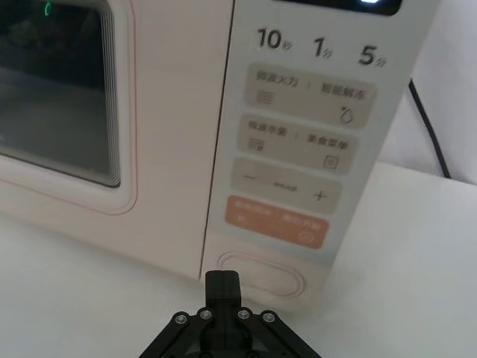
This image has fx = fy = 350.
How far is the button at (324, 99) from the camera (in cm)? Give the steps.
Physical span ≈ 5.9 cm
Edge pixels: (246, 84), (371, 108)
Apparent span = √((371 - 246)² + (108 - 84)²) = 127 px
Depth = focal length × physical span / apparent span = 350 × 5.9 / 127 = 16.3 cm
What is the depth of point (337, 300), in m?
0.276
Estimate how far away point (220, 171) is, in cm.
20.3
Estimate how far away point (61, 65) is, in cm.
20.8
